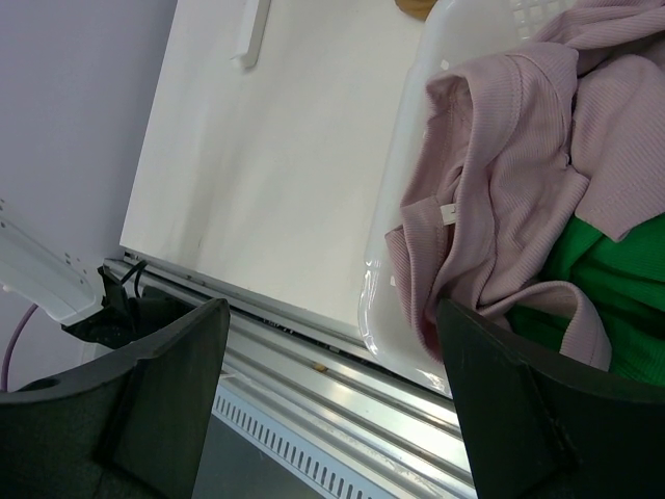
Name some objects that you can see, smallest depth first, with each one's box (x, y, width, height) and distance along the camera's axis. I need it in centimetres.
- green cloth: [507, 215, 158, 171], 19.1 cm
- pink ribbed garment: [387, 0, 278, 370], 20.8 cm
- white plastic basket: [358, 0, 217, 396], 27.1 cm

